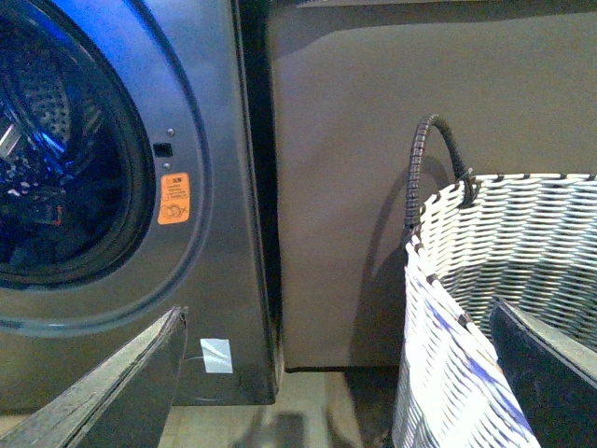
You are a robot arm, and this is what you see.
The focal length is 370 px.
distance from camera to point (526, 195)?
~16.7 inches
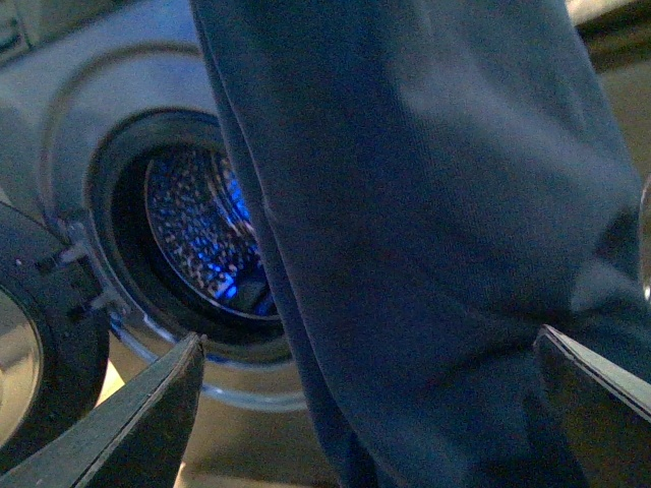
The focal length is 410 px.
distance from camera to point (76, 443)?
~2.5 inches
